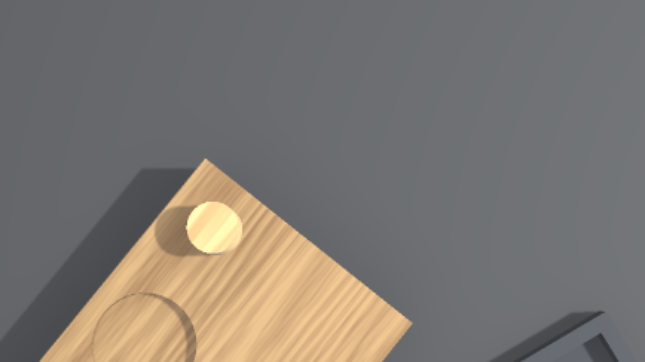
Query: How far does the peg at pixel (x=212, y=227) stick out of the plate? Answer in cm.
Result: 1.2
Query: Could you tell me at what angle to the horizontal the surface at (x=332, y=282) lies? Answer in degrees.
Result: 0
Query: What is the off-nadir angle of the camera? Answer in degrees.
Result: 9
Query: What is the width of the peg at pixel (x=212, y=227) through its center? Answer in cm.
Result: 2.1
